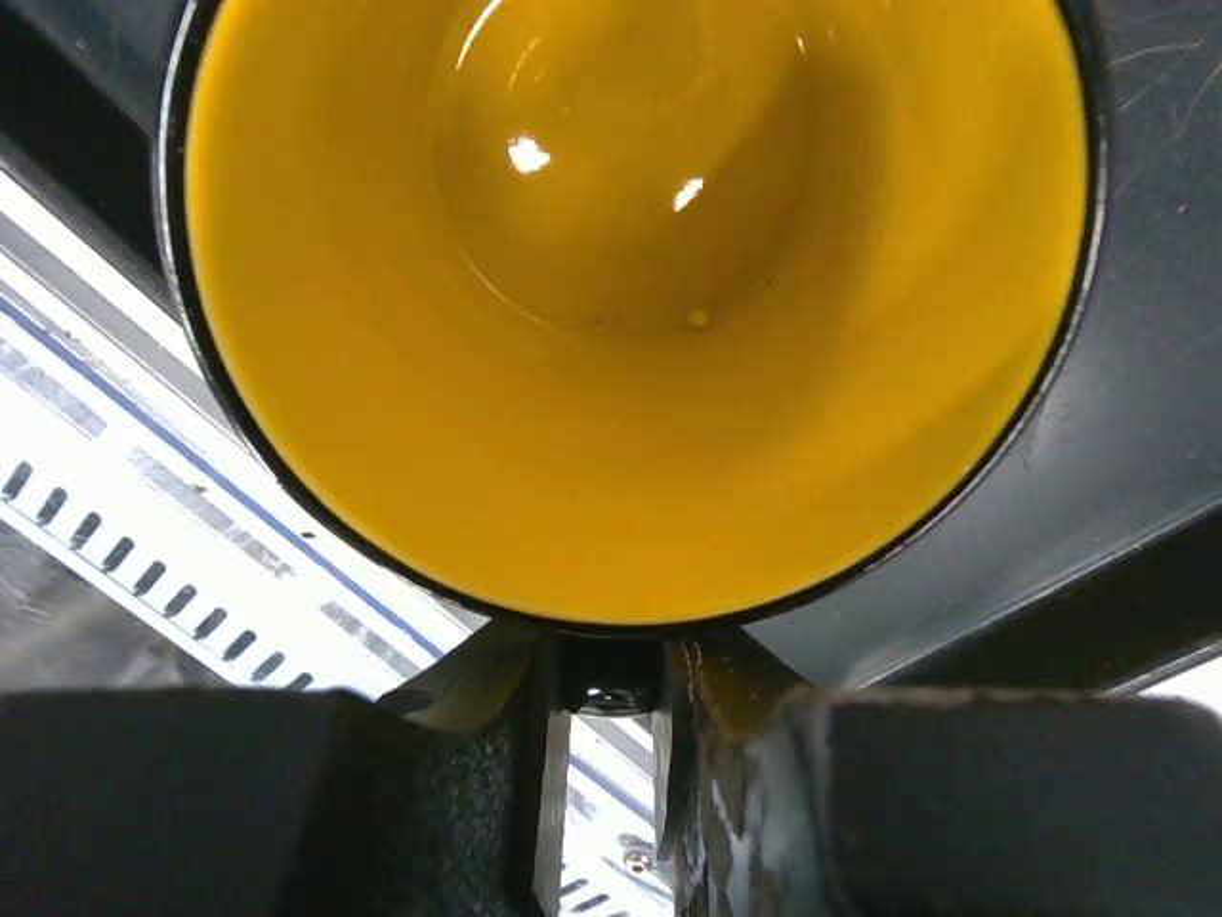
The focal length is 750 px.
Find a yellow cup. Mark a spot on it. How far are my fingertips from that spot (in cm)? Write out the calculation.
Where the fingertips would meet: at (614, 560), depth ≈ 14.9 cm
Yellow cup: at (625, 314), depth ≈ 14.9 cm
Forward = object depth - fingertip depth = 14.9 - 14.9 = 0.0 cm
Right of the fingertips ≈ 0.2 cm
Down from the fingertips ≈ -4.9 cm
Total distance = √(forward² + right² + down²) = √(0.0² + 0.2² + (-4.9)²) = 4.9 cm
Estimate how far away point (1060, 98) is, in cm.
7.2
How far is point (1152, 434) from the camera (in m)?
0.161
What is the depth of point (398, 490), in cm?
9.3
